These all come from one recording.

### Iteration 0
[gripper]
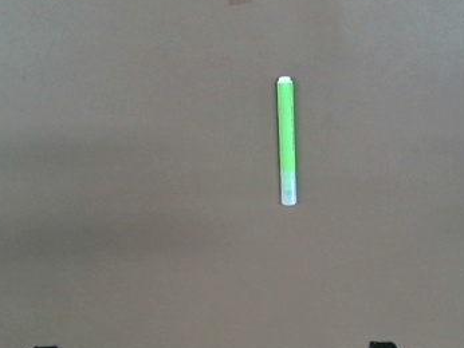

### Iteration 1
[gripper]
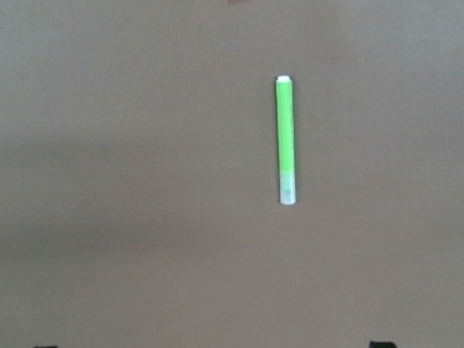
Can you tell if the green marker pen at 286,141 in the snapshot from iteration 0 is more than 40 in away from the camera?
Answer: No.
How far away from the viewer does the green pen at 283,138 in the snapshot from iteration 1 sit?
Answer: Around 20.9 in.
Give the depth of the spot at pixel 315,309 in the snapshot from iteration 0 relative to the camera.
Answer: Around 22.6 in.
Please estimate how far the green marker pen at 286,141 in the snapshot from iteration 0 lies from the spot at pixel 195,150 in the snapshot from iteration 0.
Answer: Around 3.7 in.
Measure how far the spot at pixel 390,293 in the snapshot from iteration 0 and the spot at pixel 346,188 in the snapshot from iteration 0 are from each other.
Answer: Around 5.1 in.
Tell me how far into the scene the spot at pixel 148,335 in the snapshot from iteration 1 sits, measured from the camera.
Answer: Around 23.2 in.
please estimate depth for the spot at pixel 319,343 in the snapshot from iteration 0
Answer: Around 22.9 in.
